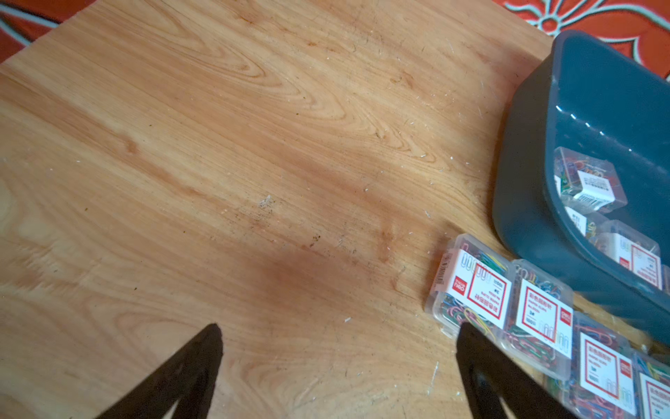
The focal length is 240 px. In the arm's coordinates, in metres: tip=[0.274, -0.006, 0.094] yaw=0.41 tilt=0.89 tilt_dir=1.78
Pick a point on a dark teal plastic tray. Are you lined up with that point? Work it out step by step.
Dark teal plastic tray: pixel (592, 103)
Going straight down, the gripper lands at: (312, 323)
Error right in the image ≈ 0.323 m
Error up in the image ≈ 0.222 m
Image right, in the arm's axes = (cos(yaw), sin(yaw)) = (cos(0.41), sin(0.41)) = (0.917, 0.399)
Image up, in the arm's axes = (-sin(yaw), cos(yaw)) = (-0.399, 0.917)
Move = error right × image right + error up × image up = 0.323 × (0.917, 0.399) + 0.222 × (-0.399, 0.917) = (0.208, 0.332) m
Goal = tip + move = (0.274, -0.006) + (0.208, 0.332) = (0.482, 0.326) m
Distance to move = √(0.208² + 0.332²) = 0.392 m
Lined up (within 0.02 m)? 0.392 ≥ 0.02, so no
